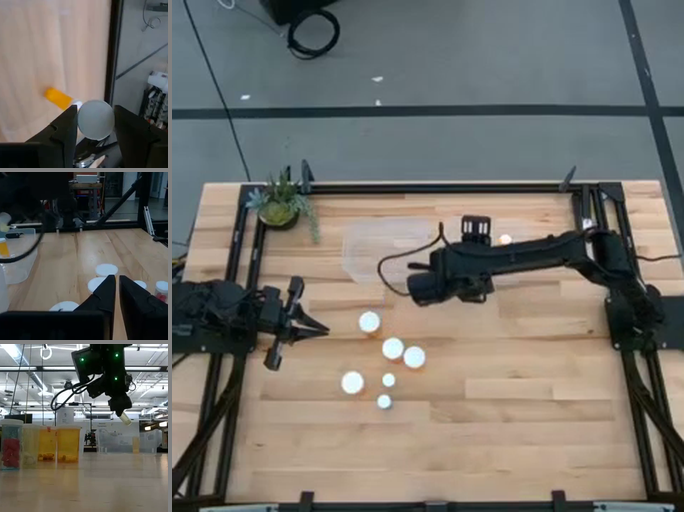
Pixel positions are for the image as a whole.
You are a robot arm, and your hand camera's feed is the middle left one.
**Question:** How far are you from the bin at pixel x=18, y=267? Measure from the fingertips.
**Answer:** The bin at pixel x=18, y=267 lies roughly 39.8 centimetres from the fingertips.

